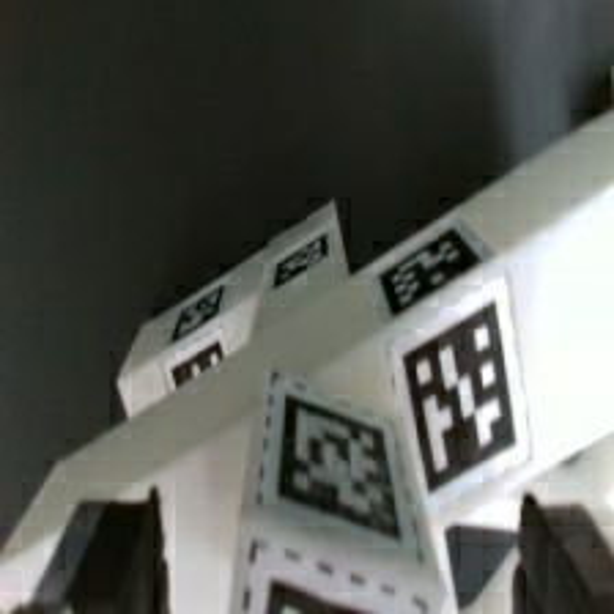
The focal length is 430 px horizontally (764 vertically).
Width across the square block @ 456,376, please. (Unit: cm)
=> The span of the square block @ 456,376 from edge to edge is 2.5 centimetres.
If I'm looking through this camera, how far away is the square block @ 456,376 in cm?
=> From where the picture was taken, the square block @ 456,376 is about 9.0 centimetres away.
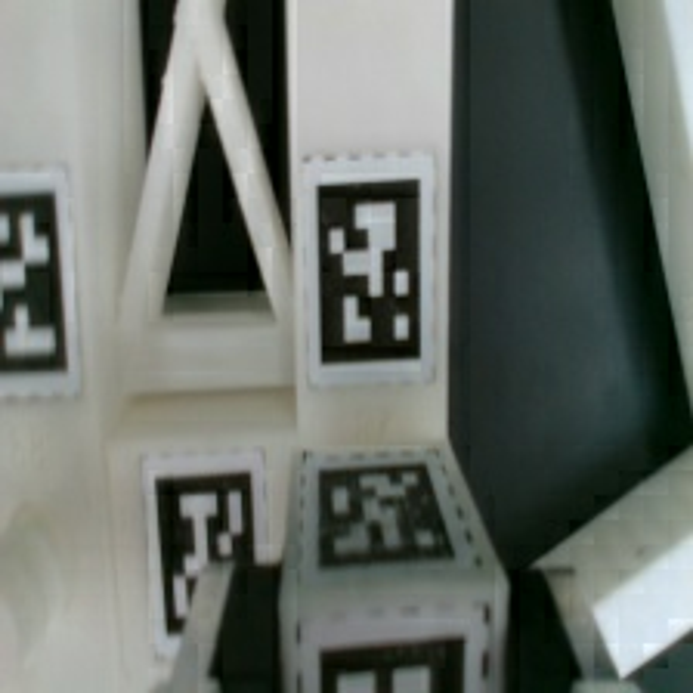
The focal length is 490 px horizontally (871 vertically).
If I'm looking through this camera, how far away is the square block @ 366,239 in cm?
=> From where the picture was taken, the square block @ 366,239 is about 9.1 centimetres away.
